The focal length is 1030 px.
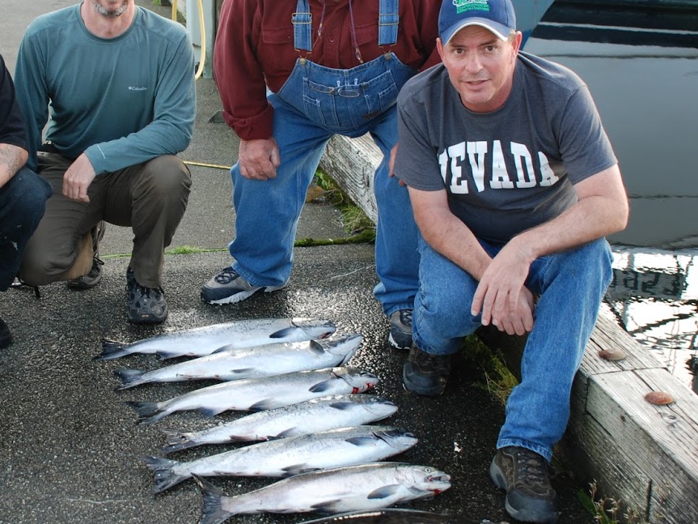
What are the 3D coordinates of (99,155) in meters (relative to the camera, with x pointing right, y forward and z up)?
(-0.96, 3.89, 0.41)

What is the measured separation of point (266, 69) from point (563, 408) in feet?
5.73

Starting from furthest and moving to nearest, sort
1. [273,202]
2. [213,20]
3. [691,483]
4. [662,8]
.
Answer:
[662,8] > [213,20] > [273,202] > [691,483]

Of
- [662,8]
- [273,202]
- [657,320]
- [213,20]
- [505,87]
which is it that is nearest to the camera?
[505,87]

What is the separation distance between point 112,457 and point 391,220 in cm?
144

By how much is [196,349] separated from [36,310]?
78 centimetres

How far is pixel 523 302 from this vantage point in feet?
10.6

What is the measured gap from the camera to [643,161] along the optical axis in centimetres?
818

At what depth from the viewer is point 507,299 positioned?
322 cm

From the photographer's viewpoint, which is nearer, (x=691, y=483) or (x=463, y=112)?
(x=691, y=483)

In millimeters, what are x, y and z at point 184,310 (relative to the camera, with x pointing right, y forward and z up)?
(-687, 4258, -203)

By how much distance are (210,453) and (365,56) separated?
1591mm

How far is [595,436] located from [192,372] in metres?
1.38

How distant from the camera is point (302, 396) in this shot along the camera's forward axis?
11.9 ft

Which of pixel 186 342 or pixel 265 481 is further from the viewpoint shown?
pixel 186 342

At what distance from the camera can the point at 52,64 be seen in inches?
153

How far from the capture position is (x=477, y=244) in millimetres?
3372

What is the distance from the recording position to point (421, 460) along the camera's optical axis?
3.37 m

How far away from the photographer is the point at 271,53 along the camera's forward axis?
3963 millimetres

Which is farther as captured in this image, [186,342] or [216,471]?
[186,342]

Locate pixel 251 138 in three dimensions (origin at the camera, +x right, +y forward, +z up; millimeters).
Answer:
(-396, 4149, 501)

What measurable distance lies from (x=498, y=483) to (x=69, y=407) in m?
1.45

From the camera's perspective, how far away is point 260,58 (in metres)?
4.02
